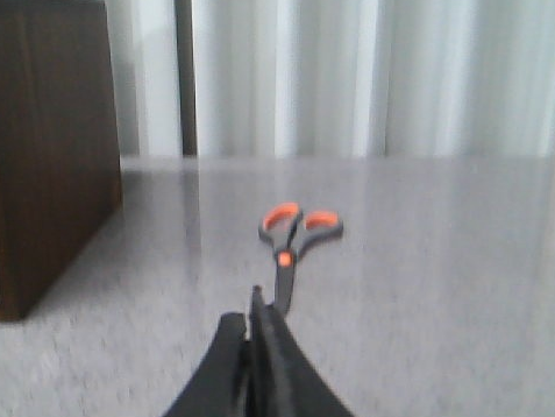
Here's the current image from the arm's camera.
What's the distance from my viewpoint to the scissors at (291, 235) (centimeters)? around 52.7 centimeters
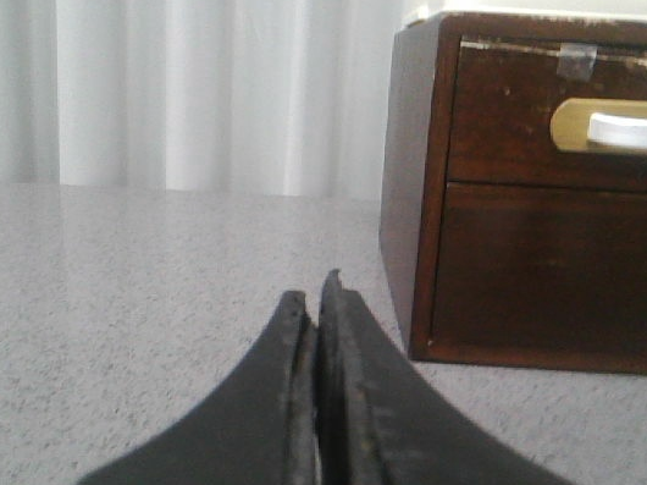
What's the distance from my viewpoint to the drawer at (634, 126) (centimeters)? around 30.8 centimeters
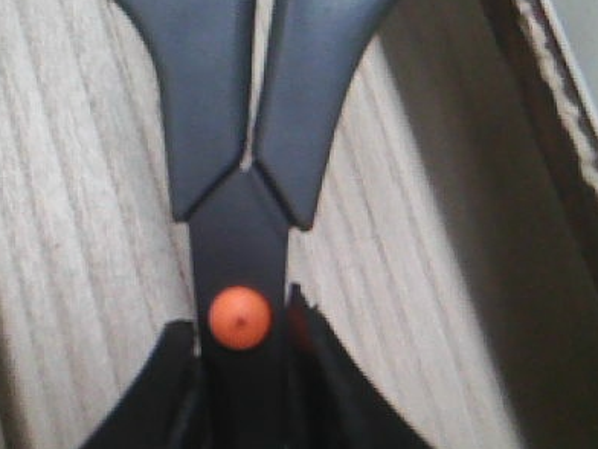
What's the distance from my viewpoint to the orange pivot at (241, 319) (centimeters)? around 10.0 centimeters
